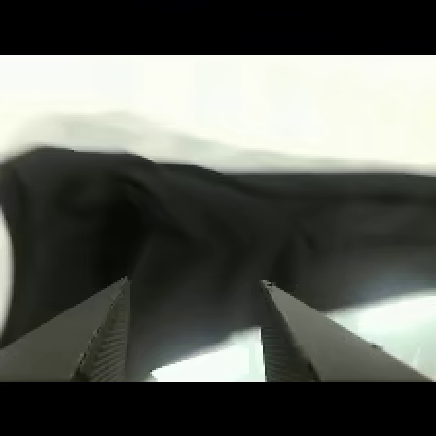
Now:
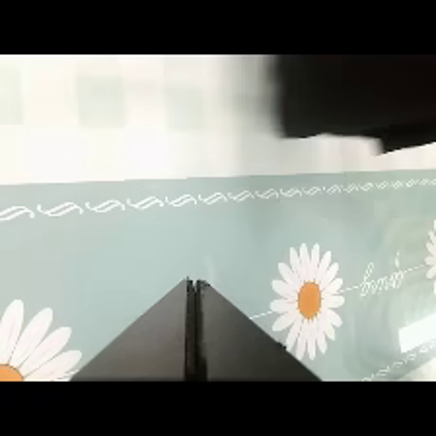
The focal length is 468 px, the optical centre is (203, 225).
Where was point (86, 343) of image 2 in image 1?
out of view
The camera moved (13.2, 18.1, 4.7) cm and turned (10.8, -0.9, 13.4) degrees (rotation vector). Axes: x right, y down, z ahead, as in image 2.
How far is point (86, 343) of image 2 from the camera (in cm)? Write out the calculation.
In image 1: out of view, so can't triangulate
Depth ≈ 32.9 cm
